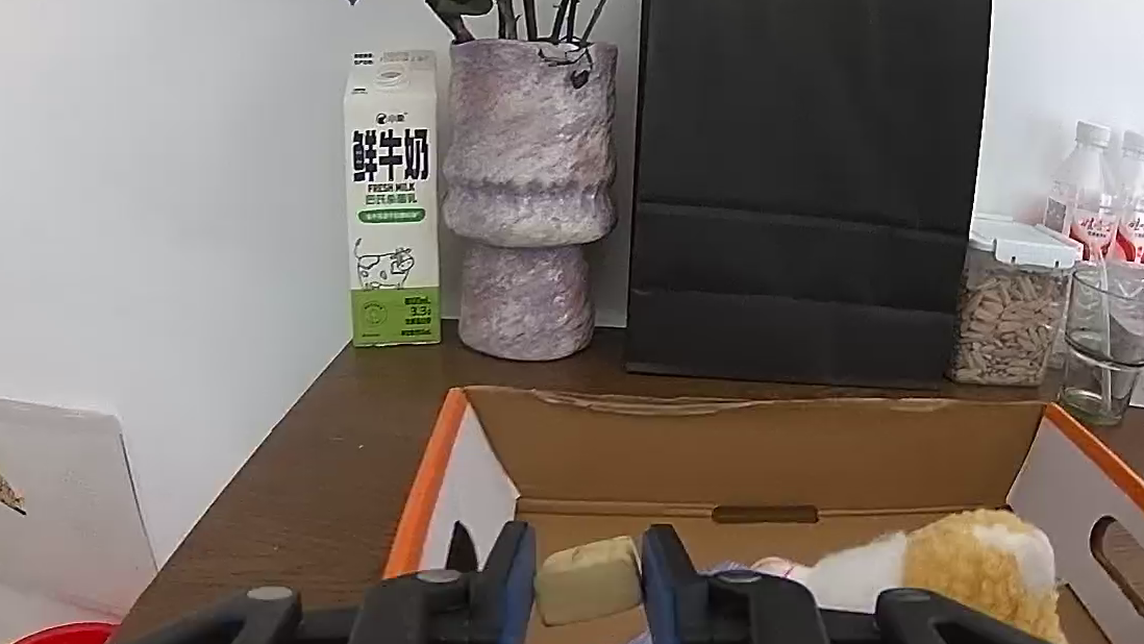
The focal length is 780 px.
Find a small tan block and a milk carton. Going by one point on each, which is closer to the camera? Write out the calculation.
Small tan block: pixel (588, 587), depth ≈ 13.5 cm
Milk carton: pixel (391, 88), depth ≈ 55.5 cm
Depths: 13.5 < 55.5
Closer: small tan block
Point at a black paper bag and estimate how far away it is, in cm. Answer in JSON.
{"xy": [807, 88], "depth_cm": 52.3}
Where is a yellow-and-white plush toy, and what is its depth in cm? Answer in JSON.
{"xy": [988, 558], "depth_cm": 21.6}
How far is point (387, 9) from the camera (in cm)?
61.7
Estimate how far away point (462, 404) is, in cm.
37.3
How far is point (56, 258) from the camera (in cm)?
72.2
